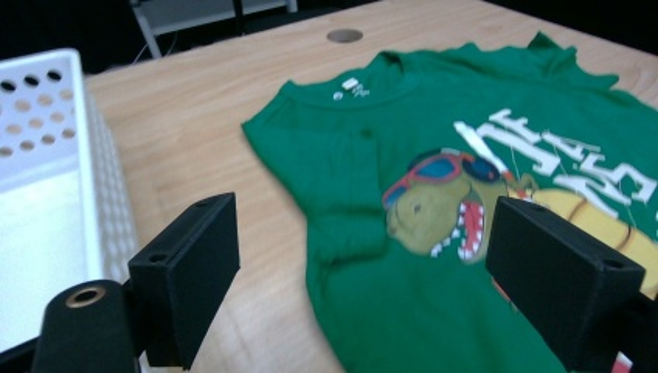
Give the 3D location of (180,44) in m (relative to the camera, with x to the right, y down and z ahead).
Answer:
(-0.873, -0.840, 1.973)

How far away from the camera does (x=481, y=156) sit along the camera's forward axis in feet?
0.879

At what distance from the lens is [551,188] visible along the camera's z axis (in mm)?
240

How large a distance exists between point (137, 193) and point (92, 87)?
0.212m

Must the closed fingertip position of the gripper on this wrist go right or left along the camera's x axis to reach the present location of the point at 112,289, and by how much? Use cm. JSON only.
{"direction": "left", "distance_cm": 4.9}

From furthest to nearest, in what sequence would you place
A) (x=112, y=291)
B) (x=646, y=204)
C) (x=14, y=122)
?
(x=14, y=122)
(x=646, y=204)
(x=112, y=291)

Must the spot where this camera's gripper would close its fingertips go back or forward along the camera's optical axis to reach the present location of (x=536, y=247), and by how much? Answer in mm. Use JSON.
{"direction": "back", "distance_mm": 36}

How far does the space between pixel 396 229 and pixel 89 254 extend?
0.537 ft

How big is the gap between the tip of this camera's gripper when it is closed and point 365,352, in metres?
0.095

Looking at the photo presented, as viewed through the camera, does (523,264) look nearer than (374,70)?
Yes

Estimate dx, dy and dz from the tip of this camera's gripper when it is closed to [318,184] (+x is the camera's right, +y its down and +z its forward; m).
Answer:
(-0.017, -0.010, 0.131)

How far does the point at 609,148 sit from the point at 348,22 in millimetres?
363

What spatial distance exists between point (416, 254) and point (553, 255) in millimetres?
137

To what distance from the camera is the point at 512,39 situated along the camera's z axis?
0.427m

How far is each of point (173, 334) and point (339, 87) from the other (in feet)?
1.048

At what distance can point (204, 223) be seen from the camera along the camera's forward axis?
0.076m

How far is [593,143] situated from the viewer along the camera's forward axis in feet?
0.898

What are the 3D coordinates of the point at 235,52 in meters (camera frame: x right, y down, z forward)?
(-0.122, -0.175, 0.436)

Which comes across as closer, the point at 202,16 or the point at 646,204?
the point at 646,204

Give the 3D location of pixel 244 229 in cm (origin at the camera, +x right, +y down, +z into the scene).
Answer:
(-5.8, 2.9, 23.1)

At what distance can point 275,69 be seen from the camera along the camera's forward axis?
39.6cm

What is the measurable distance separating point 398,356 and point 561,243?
0.402 feet

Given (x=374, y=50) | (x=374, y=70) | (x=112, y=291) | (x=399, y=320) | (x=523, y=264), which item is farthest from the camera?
(x=374, y=50)

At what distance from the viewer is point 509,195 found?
238 millimetres

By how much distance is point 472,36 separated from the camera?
439 millimetres

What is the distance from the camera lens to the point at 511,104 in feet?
1.045
